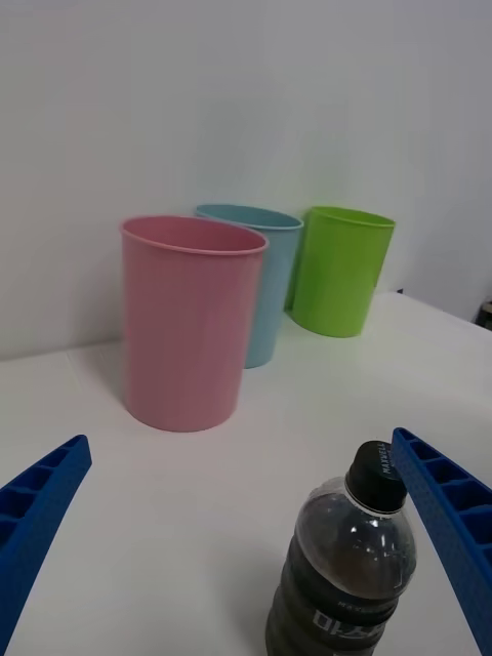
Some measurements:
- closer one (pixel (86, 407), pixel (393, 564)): pixel (393, 564)
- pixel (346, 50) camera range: 66.5 cm
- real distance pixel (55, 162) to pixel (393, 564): 53.1 cm
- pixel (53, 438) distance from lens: 44.6 cm
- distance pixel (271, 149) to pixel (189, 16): 21.9 cm
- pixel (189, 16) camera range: 50.5 cm
